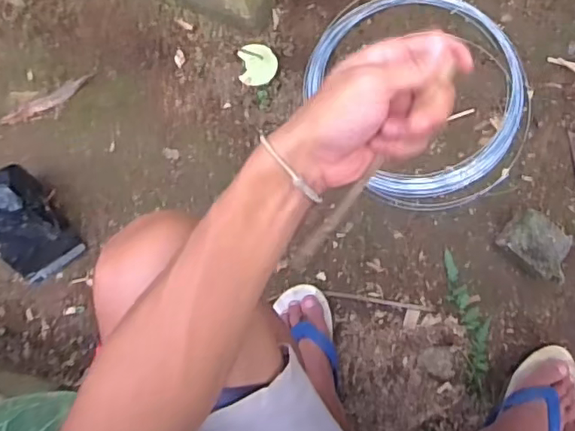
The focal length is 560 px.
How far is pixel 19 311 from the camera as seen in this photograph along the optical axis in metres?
0.955

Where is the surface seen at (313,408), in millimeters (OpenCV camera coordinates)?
(29, 175, 538)

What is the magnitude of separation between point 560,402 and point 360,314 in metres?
0.310

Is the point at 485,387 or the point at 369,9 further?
the point at 369,9

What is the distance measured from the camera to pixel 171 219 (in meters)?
0.480

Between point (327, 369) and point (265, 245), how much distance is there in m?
0.470

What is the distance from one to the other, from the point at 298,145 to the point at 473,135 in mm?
611

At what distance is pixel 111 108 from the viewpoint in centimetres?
98.5

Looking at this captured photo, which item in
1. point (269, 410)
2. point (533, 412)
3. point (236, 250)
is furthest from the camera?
point (533, 412)

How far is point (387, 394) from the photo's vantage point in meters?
0.825

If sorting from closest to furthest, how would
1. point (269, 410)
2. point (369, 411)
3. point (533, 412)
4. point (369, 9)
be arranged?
point (269, 410)
point (533, 412)
point (369, 411)
point (369, 9)

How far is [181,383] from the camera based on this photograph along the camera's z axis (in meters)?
0.393

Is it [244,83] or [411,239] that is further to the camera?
[244,83]

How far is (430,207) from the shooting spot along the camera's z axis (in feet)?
2.852

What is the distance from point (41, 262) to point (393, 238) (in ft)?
1.739

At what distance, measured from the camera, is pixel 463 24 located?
894mm

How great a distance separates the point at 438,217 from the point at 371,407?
0.968 feet

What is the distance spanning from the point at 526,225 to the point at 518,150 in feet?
0.475

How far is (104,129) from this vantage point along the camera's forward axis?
982 mm

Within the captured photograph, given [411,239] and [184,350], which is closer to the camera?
[184,350]

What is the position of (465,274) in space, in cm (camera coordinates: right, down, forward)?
(27.4, 9.2, 82.8)

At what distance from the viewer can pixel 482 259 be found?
32.49 inches

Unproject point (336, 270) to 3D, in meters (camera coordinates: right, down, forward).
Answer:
(0.080, 0.083, 0.871)
